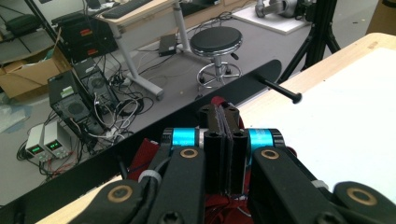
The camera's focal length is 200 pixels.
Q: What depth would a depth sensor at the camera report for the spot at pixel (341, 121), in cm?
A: 35 cm
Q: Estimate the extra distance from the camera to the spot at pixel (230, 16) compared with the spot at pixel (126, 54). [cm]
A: 101 cm
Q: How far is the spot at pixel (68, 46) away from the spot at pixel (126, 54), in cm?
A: 113 cm
